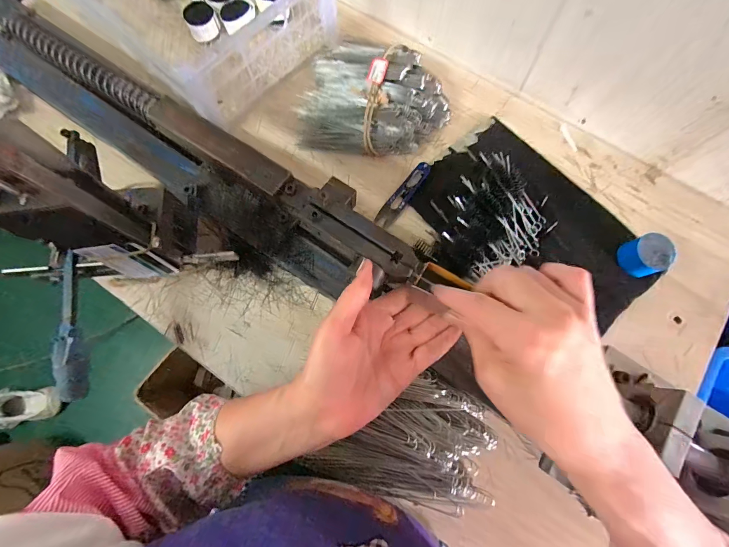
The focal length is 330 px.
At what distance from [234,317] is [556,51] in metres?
0.555

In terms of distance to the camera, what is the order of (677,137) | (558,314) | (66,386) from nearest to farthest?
(558,314) → (66,386) → (677,137)

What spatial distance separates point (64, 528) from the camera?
0.678ft

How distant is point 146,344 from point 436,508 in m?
1.213

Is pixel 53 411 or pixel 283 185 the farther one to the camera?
pixel 53 411

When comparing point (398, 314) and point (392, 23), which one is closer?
point (398, 314)

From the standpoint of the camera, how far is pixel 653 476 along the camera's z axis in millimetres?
182

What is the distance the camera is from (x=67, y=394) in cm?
34.1

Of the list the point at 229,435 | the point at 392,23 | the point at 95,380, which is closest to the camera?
the point at 229,435

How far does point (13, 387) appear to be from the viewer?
3.416ft

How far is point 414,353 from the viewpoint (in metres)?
0.274

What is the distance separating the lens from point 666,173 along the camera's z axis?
1.587 ft

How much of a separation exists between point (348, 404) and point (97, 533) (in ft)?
0.603

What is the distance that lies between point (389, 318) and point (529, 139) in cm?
39.8

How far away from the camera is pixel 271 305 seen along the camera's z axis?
438 millimetres

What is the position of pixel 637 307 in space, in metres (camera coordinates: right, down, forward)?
(0.357, 0.044, 0.430)

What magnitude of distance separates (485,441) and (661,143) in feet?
1.545

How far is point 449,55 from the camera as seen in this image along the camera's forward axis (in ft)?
1.737

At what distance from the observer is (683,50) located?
1.199ft

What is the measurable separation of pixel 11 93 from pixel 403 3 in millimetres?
604

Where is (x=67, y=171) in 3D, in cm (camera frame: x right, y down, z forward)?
(-20.9, -7.2, 23.1)

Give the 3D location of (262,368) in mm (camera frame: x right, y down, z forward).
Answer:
(-130, 121, 421)
